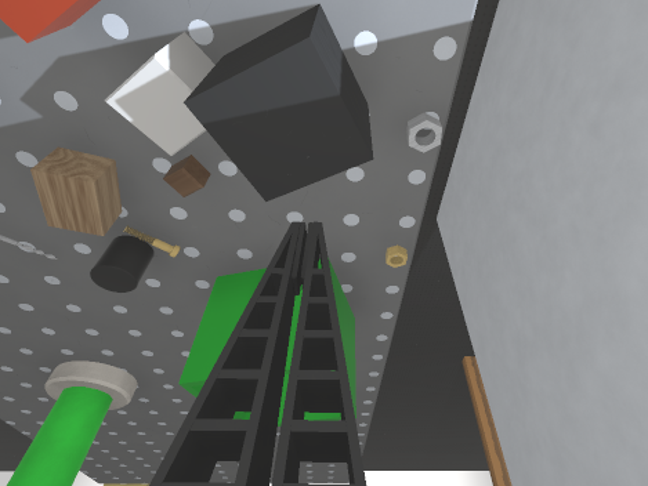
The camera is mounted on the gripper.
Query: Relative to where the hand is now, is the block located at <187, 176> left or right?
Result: Left
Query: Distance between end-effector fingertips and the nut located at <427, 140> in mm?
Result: 121 mm
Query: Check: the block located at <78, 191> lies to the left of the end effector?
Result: Yes
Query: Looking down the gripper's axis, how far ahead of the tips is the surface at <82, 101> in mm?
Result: 103 mm
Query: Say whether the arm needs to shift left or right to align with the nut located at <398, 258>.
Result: Right
